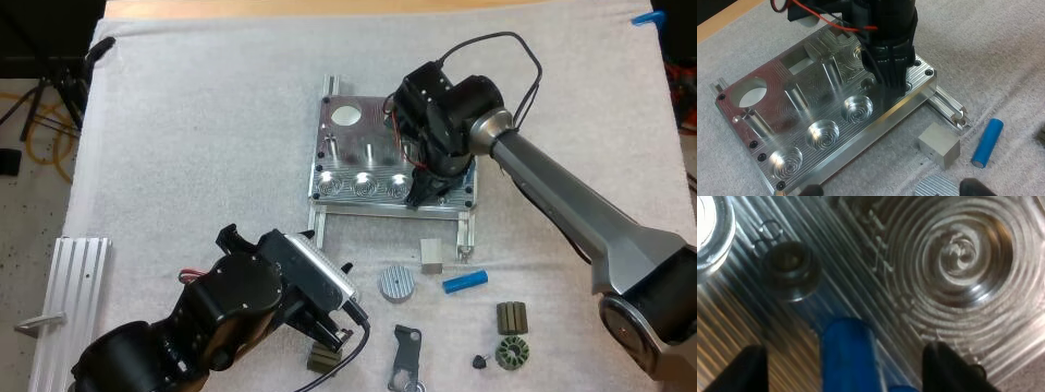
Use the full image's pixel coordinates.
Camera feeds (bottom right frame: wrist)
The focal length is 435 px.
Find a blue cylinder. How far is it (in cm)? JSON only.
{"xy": [848, 351], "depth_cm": 12.2}
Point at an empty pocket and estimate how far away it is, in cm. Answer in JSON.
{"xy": [958, 257], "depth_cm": 13.8}
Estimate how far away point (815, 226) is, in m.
0.13
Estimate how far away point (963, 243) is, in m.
0.14
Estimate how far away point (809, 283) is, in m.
0.13
